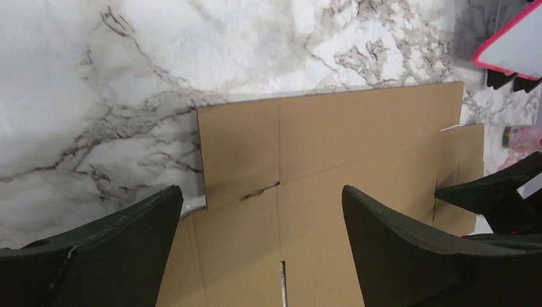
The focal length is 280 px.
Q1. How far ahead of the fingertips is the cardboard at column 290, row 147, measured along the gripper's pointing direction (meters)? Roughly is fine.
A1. 0.05 m.

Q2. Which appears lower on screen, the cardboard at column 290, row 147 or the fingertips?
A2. The fingertips.

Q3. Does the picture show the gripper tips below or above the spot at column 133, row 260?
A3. Above.

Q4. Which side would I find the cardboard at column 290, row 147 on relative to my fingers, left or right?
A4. Right.

